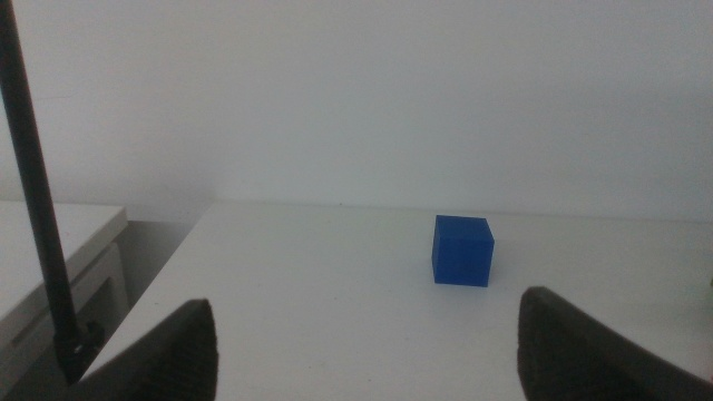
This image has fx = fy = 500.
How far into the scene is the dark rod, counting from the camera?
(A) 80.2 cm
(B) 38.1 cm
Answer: B
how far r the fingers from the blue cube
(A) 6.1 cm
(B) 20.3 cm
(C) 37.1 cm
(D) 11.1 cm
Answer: C
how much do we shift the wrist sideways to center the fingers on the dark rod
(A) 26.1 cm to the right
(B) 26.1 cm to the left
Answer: B
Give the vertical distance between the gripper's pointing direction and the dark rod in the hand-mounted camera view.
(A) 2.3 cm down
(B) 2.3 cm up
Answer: B
